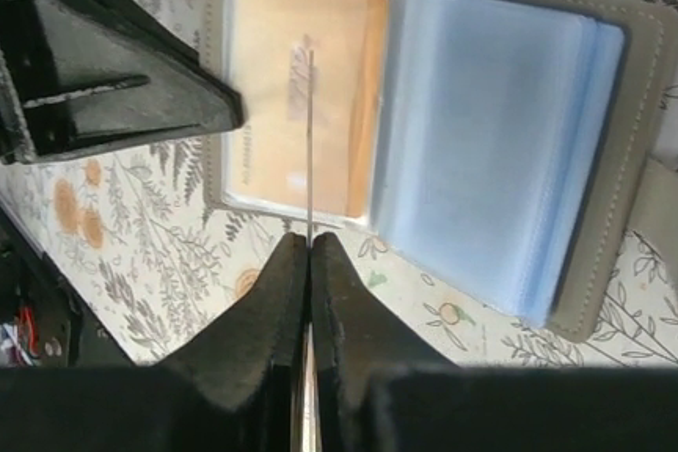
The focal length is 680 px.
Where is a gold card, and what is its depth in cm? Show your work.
Location: (300, 19)
Edge pixels: (238, 90), (376, 104)
Apparent size = √((376 − 238)² + (104 − 90)²) = 139 px
Physical size ≈ 5.2 cm
Depth = focal length × physical size ÷ apparent size = 680 × 5.2 ÷ 139 = 25.4 cm
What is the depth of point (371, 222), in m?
0.253
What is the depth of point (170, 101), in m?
0.253
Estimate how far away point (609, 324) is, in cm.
20.4
